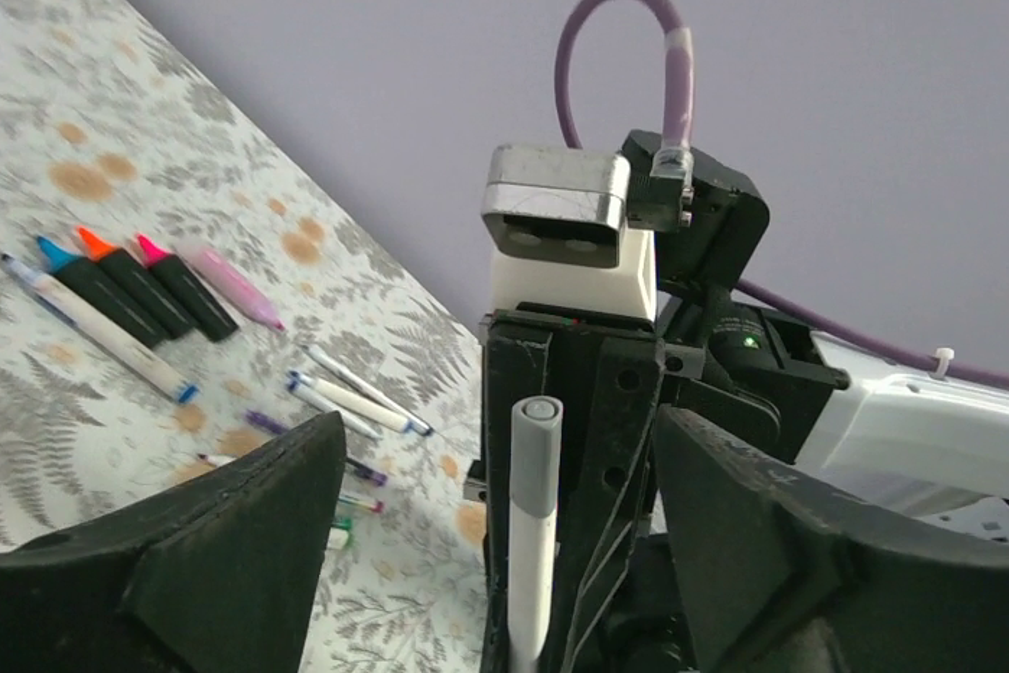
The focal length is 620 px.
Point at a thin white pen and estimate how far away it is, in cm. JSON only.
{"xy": [331, 389], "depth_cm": 49.2}
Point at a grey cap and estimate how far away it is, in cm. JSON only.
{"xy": [536, 410], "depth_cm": 17.0}
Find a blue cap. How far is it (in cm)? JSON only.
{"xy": [59, 257], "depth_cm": 39.5}
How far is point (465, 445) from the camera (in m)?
0.581
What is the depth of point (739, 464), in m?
0.102
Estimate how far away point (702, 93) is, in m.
0.580
